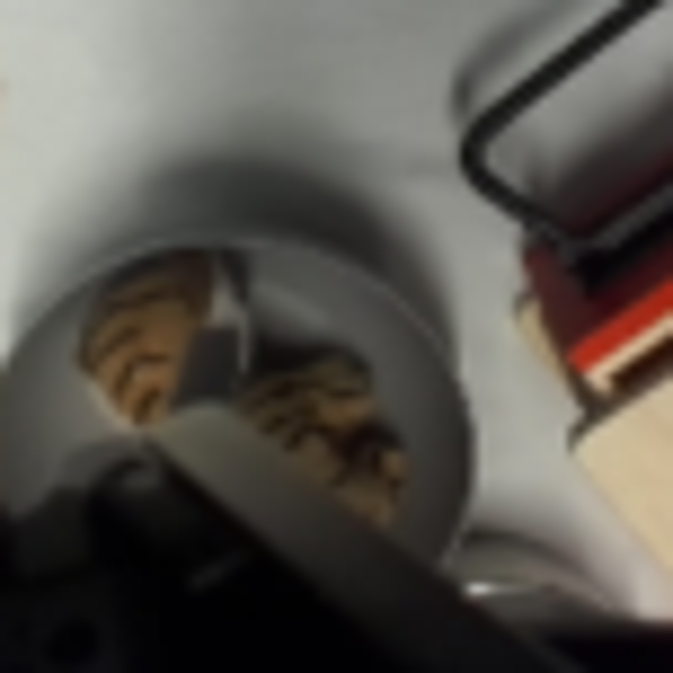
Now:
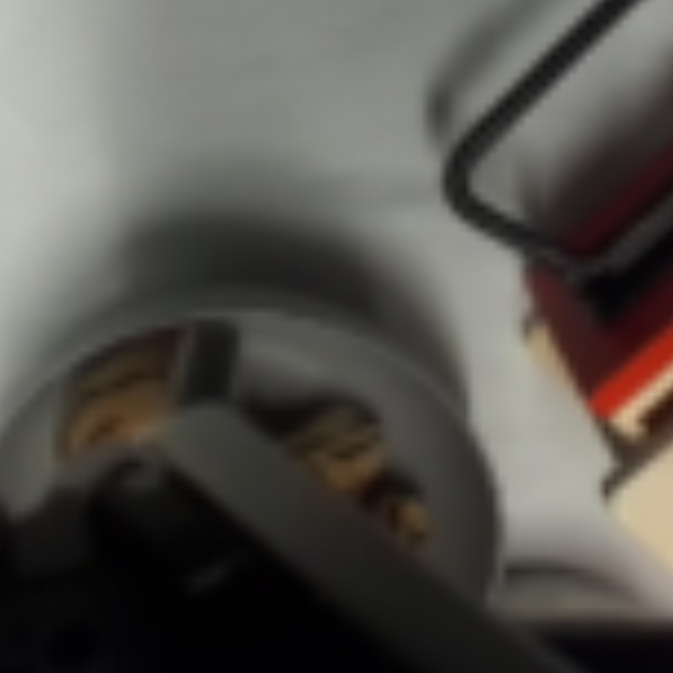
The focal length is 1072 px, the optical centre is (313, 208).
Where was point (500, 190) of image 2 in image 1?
[510, 166]
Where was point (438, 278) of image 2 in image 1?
[442, 246]
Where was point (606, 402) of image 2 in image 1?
[581, 359]
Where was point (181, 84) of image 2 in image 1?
[234, 38]
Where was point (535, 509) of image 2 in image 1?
[507, 477]
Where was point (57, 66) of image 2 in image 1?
[125, 8]
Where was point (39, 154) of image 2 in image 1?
[98, 86]
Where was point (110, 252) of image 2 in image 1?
[148, 184]
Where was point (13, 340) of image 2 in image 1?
[49, 255]
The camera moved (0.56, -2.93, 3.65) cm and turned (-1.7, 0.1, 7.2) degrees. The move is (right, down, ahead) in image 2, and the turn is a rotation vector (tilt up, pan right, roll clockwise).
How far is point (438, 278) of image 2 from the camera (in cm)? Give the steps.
Same point in image 1: (442, 246)
Lens distortion: small
Without the rotation = (442, 246) rotated by (1.7, -0.1, -7.2) degrees = (442, 198)
Shift in y = 198 - 278 = -80 px
Pixels from centre = 198 - 208 = -10 px
Depth = (focal length * move down - pixels from centre * move ahead) / shift = (1072 * (-2.93) - (-10) * 3.65) / (-80) = (-3140.96 - (-36.5)) / (-80) = -3104.46 / (-80) = 38.8 cm
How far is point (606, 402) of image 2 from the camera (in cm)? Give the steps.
Same point in image 1: (581, 359)
Lens distortion: small
Without the rotation = (581, 359) rotated by (1.7, -0.1, -7.2) degrees = (593, 292)
Shift in y = 292 - 402 = -110 px
Pixels from centre = 292 - 208 = 84 px
Depth = (focal length * move down - pixels from centre * move ahead) / shift = (1072 * (-2.93) - 84 * 3.65) / (-110) = (-3140.96 - 306.6) / (-110) = -3447.56 / (-110) = 31.3 cm
